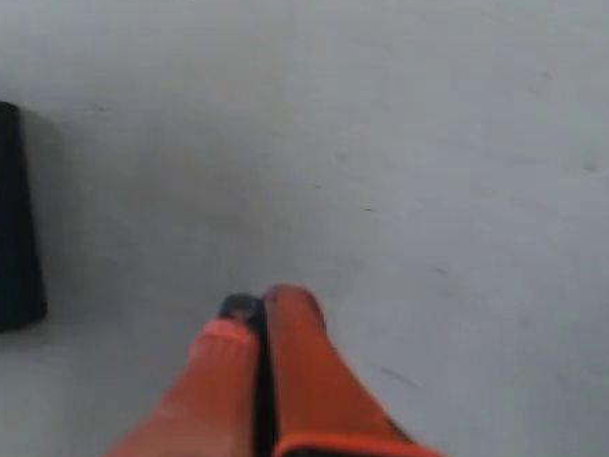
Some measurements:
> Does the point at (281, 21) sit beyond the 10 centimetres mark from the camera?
Yes
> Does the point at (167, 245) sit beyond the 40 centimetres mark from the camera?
No
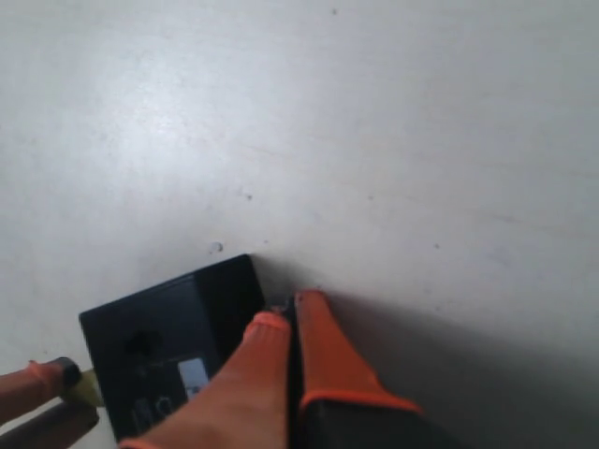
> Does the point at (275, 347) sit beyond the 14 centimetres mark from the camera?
No
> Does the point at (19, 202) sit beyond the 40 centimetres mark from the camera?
No
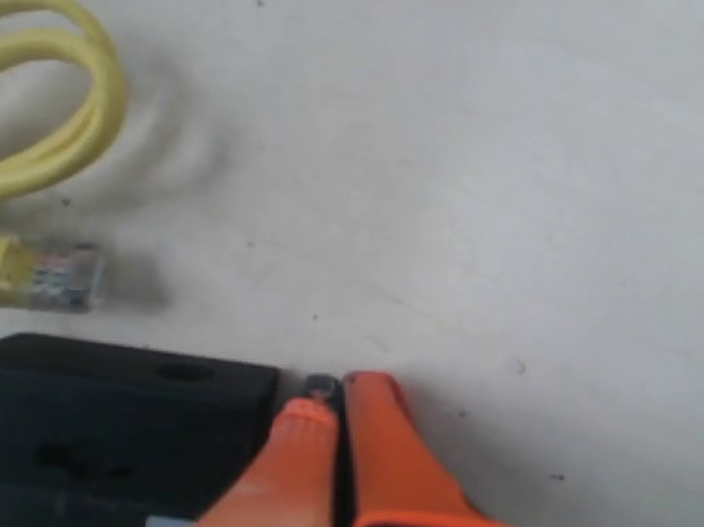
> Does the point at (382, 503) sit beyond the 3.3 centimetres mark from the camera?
Yes
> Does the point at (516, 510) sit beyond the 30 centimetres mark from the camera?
No
